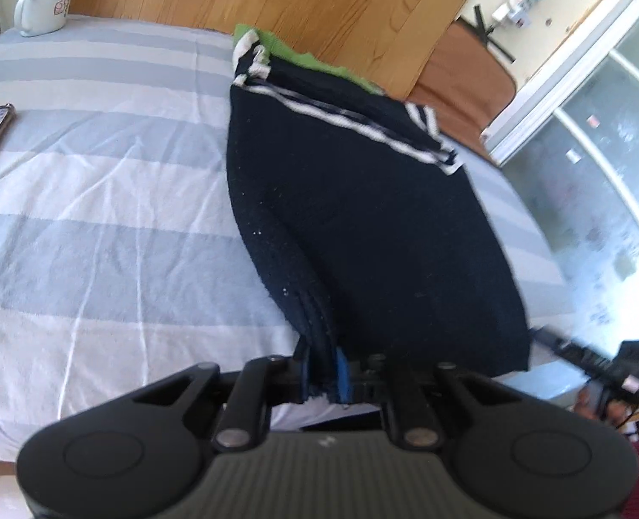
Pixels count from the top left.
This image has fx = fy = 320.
Straight-line distance, the striped bed at (105,214) to the wooden headboard at (319,7): fifty-five centimetres.
The scene depth at the wooden headboard at (319,7) is forty-six centimetres.
Relative to the camera, the striped bed at (105,214) sits at a depth of seventeen centimetres.
A string stretched from point (173,123) to point (181,188) would measure nine centimetres.
The estimated depth of point (173,123) from the camera is twenty-five centimetres.
The scene depth at point (381,84) is sixty-three centimetres.
Of point (203,380) and point (321,0), the more remote from the camera is point (321,0).
From where the picture was taken, point (181,188) is about twenty-one centimetres away.
